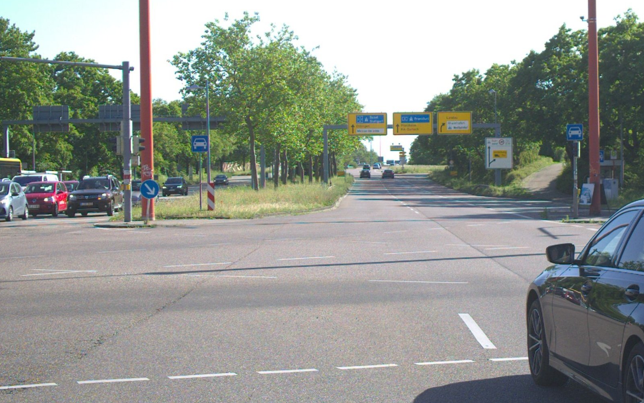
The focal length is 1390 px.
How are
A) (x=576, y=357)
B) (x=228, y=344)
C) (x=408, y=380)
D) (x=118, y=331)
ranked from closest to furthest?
(x=576, y=357)
(x=408, y=380)
(x=228, y=344)
(x=118, y=331)

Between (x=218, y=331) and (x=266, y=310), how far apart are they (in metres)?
2.10

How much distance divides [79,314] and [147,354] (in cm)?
350

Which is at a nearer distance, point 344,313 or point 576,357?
point 576,357

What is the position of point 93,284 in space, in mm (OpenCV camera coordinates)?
(-3240, 1171, 19697)

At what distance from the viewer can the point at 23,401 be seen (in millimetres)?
9703

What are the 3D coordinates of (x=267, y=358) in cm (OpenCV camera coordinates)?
(-47, 134, 1199)

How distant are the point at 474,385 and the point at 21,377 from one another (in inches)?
140

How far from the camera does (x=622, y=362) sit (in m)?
8.11

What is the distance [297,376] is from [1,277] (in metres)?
10.9

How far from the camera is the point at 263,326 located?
14.3 meters

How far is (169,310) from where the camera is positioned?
16.1 metres

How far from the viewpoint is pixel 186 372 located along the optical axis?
36.7 feet

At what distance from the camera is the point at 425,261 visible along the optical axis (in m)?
25.0

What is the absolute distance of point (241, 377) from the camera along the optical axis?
35.8 feet

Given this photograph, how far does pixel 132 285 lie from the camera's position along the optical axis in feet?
64.2

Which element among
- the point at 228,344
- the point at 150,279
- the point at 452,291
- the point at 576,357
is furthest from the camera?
the point at 150,279

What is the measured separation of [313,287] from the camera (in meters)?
19.1

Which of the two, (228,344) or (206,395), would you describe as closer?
(206,395)

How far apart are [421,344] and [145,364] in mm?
2730

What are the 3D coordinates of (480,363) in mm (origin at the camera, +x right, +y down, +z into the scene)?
(1343, 1363, 11744)

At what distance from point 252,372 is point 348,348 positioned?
5.37ft

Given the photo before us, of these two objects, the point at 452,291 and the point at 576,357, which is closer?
the point at 576,357
